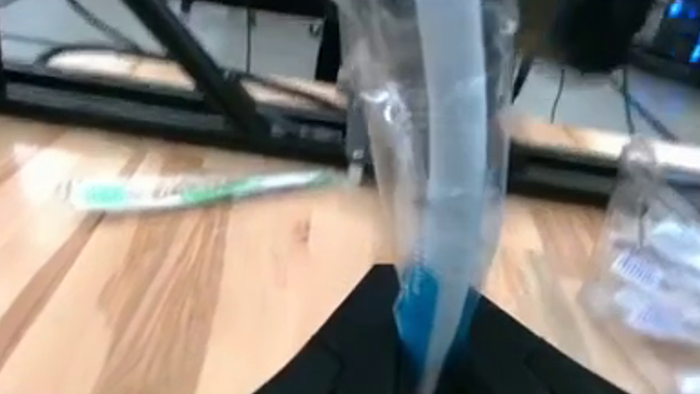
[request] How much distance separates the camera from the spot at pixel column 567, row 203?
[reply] 0.509 m.
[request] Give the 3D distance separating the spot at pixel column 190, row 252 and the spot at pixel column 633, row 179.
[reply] About 0.273 m.
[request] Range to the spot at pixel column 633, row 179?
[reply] It's roughly 0.350 m from the lens.
